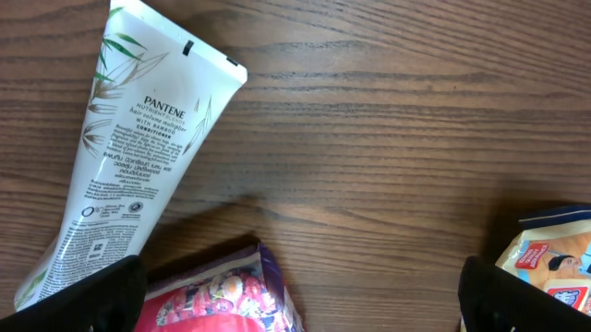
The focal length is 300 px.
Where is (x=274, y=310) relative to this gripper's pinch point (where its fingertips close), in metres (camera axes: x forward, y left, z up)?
(0.089, 0.013, -0.055)

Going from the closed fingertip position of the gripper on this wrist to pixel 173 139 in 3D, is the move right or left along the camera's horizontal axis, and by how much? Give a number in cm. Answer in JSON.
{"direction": "left", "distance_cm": 6.8}

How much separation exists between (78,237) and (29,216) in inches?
2.88

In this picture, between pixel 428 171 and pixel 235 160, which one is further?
pixel 428 171

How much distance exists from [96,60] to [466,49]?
237 mm

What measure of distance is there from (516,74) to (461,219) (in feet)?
0.40

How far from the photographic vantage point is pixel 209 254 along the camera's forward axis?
0.23 meters

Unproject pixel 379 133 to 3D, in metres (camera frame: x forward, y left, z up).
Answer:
(0.216, -0.059, 0.024)

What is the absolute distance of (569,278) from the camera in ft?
0.80

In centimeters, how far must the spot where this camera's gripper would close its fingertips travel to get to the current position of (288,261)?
15.2

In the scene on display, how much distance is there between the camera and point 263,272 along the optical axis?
188 mm

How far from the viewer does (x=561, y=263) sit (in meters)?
0.24

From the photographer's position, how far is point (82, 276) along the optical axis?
168 mm

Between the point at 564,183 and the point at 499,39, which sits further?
the point at 564,183

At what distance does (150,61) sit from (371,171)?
16.1 cm

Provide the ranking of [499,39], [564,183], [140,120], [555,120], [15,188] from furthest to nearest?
[564,183], [555,120], [499,39], [15,188], [140,120]

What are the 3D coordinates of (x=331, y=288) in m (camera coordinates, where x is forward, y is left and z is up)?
(0.258, -0.029, -0.105)

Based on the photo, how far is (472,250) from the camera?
27.1cm

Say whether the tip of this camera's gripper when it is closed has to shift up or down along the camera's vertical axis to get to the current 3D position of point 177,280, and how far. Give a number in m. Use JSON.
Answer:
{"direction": "down", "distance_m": 0.043}

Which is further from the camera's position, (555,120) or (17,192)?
(555,120)

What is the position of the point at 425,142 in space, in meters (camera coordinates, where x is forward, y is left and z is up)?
(0.225, -0.096, 0.018)

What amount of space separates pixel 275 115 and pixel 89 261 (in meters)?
0.14

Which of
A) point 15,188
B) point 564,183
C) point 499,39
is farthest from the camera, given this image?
point 564,183

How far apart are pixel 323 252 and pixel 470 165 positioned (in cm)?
13.7

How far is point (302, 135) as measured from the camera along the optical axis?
207 mm

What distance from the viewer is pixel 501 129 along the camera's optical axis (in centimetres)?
23.3

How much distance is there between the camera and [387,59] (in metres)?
0.20
